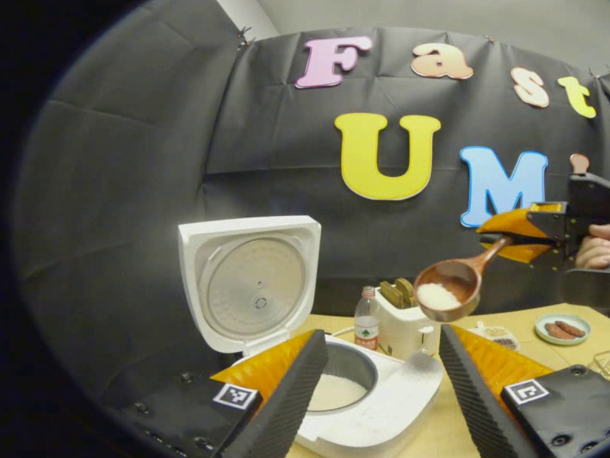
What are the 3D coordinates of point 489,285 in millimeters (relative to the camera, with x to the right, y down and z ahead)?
(654, 245, 693)

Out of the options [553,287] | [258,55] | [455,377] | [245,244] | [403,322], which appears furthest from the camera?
[258,55]

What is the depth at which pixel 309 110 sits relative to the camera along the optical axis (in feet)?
2.648

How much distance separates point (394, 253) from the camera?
78.7 centimetres

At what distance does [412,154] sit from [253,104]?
0.653 m

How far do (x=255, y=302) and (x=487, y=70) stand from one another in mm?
1179

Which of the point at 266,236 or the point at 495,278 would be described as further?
the point at 495,278

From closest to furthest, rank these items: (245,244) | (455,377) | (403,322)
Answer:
1. (455,377)
2. (245,244)
3. (403,322)

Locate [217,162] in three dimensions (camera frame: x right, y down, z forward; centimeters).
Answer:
(-35.9, -28.6, 90.2)

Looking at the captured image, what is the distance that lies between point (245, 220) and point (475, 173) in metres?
0.753

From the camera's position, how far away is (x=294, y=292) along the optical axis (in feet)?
1.560

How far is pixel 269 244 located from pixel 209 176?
2.198 feet

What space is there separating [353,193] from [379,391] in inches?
26.31

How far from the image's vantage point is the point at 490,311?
69.9 cm

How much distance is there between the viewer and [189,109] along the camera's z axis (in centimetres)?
73.5

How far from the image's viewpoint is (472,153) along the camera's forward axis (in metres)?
0.665

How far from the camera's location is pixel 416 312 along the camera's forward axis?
20.99 inches

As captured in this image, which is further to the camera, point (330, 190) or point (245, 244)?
point (330, 190)

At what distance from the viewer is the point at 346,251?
0.830 meters

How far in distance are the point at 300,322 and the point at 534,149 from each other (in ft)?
3.365

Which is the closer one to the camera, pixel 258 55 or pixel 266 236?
pixel 266 236

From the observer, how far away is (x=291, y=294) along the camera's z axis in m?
0.470

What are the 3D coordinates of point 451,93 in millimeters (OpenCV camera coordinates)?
(491, -578, 660)
